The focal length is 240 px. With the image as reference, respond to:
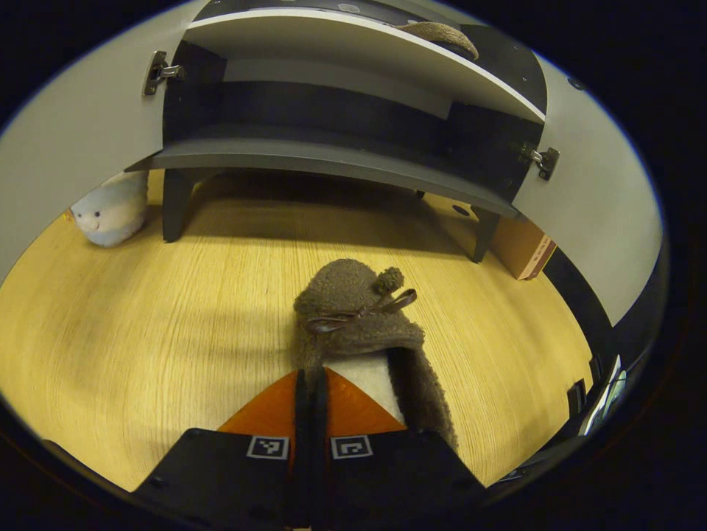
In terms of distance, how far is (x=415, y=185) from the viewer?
23.5 cm

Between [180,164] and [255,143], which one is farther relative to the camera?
[255,143]

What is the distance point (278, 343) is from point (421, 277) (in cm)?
20.9

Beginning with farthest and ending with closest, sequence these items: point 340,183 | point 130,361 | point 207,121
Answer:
point 340,183 → point 207,121 → point 130,361

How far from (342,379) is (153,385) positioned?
152mm

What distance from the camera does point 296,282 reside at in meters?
0.243

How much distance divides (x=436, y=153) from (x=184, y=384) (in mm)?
644

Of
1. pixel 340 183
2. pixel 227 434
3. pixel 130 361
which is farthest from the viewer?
pixel 340 183

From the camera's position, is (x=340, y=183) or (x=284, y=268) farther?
(x=340, y=183)

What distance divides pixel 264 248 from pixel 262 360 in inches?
6.16

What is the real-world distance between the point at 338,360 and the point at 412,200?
1.528 ft

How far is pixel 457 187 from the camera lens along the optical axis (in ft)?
0.856

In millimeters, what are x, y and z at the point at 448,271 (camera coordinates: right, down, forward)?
(146, 9, 341)

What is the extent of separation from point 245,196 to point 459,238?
41.1 cm

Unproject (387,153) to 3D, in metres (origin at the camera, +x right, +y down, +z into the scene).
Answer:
(0.056, -0.183, 0.305)

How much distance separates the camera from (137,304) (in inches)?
6.10

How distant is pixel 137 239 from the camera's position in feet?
0.696

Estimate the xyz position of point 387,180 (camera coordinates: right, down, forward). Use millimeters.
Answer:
(38, -98, 225)

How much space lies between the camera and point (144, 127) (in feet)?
0.344

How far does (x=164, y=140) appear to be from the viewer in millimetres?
166

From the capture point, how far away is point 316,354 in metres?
0.144

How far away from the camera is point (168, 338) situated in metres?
0.148

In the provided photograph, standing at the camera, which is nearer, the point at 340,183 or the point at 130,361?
the point at 130,361
